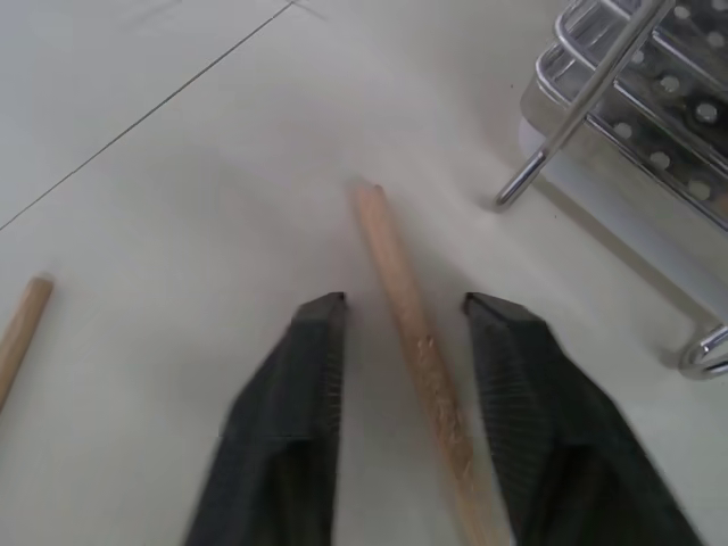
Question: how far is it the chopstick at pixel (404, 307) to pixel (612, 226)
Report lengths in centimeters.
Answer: 5.2 cm.

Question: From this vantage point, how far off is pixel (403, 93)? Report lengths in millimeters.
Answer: 125 mm.

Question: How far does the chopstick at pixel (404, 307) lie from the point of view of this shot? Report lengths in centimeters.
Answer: 10.1 cm.

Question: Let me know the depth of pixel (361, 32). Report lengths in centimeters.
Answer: 13.3 cm.

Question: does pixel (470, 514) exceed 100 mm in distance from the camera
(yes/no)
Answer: No.

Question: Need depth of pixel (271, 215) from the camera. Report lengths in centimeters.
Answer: 11.3 cm.

